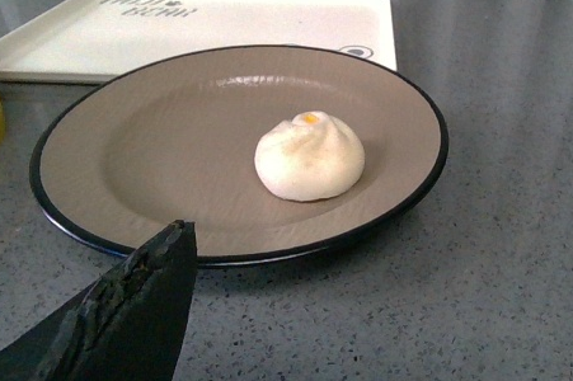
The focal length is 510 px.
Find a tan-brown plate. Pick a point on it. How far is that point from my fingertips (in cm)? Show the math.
Where the fingertips would meet: at (389, 236), depth ≈ 10.0 cm
Tan-brown plate: at (153, 151), depth ≈ 30.3 cm
Ahead = object depth - fingertip depth = 30.3 - 10.0 = 20.3 cm
Right of the fingertips ≈ -12.6 cm
Down from the fingertips ≈ -0.5 cm
Straight-line distance = √(ahead² + right² + down²) = √(20.3² + (-12.6)² + (-0.5)²) = 23.9 cm
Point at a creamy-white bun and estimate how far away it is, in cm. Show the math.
Location: (311, 158)
Edge pixels: (261, 182), (356, 135)
Size in pixels = √((356 - 261)² + (182 - 135)²) = 106 px
True size ≈ 5.6 cm
Depth = focal length × true size / size in pixels = 510 × 5.6 / 106 = 26.9 cm
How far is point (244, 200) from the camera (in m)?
0.267
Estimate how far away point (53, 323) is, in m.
0.069
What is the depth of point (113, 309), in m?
0.072
